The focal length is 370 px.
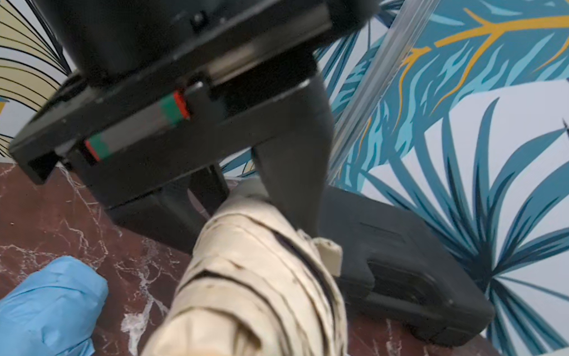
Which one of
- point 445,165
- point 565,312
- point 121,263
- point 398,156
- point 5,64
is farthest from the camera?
point 398,156

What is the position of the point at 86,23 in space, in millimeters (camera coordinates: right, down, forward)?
(-47, -34, 86)

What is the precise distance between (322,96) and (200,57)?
0.031 metres

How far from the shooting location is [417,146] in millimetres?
683

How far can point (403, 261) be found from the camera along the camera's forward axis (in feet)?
1.510

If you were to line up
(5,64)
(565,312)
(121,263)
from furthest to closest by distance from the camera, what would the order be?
(565,312) > (5,64) > (121,263)

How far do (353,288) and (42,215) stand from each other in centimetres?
32.2

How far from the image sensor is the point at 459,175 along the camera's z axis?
63.3 centimetres

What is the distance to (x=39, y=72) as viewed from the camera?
417 mm

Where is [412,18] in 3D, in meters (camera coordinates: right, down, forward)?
(0.188, -0.228, 0.688)

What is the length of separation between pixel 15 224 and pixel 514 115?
2.053ft

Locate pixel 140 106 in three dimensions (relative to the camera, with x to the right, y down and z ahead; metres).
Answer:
(-0.036, -0.017, 0.091)

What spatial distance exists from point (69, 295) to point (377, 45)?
631mm

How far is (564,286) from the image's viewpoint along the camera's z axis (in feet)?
1.739

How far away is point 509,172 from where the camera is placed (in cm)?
58.8

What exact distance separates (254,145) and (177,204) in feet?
0.115

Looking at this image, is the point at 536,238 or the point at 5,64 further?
the point at 536,238

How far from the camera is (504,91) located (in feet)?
1.987

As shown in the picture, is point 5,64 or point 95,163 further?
point 5,64

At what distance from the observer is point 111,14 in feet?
0.277

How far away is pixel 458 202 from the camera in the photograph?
0.627 m

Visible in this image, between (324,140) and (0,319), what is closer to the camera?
(324,140)

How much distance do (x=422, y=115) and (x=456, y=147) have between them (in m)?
0.076
